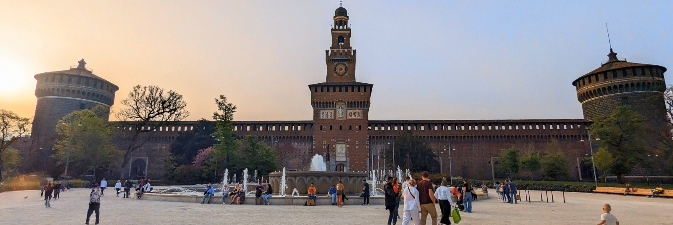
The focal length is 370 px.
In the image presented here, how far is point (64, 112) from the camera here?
5128 cm

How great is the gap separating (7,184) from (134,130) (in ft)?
78.8

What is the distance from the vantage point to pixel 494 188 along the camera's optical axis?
119 ft

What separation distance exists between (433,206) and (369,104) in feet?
147

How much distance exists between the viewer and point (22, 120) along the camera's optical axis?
41438mm

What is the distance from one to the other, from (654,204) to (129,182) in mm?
26231

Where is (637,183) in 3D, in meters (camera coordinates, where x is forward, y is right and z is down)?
(36.50, 30.13, 7.15)

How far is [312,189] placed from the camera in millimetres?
15227

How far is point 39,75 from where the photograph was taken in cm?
5266

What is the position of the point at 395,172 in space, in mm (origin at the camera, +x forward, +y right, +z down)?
(47969, 7764, 7847)

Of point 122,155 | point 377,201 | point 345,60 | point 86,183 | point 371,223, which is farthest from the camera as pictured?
point 345,60

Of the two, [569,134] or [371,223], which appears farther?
[569,134]

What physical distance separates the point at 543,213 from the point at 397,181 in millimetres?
4976

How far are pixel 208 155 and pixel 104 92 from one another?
83.0 ft

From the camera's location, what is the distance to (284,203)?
50.6 ft

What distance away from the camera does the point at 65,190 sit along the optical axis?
28.3 meters

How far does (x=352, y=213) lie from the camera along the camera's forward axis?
39.4 feet

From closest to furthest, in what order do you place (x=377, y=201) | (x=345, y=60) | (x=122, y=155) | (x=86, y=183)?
(x=377, y=201), (x=86, y=183), (x=122, y=155), (x=345, y=60)

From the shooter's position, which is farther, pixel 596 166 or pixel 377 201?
pixel 596 166

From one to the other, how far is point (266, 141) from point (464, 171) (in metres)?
28.2

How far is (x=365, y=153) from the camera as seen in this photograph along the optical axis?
50562 mm

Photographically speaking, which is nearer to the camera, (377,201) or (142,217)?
(142,217)

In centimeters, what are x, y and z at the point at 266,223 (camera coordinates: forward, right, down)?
(933, -179, 285)
